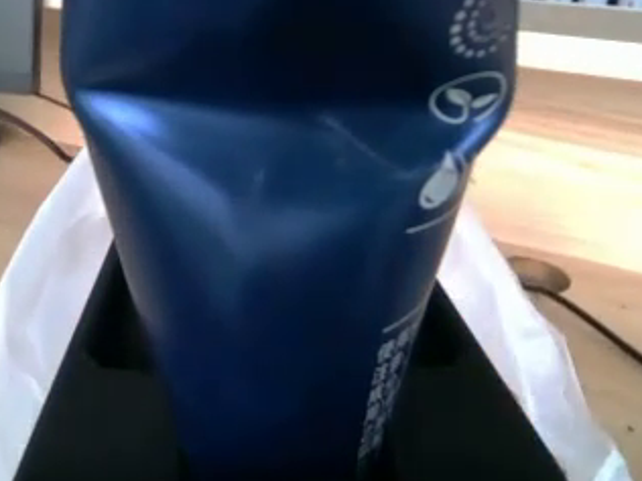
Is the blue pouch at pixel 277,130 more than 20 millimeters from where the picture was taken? yes
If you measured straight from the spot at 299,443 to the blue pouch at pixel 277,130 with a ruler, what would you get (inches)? approx. 1.2 inches
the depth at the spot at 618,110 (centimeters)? approx. 47.3 centimeters
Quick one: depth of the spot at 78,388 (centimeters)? approx. 7.5 centimeters
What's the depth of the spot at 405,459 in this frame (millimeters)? approx. 73 millimeters
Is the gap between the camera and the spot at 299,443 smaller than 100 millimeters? yes
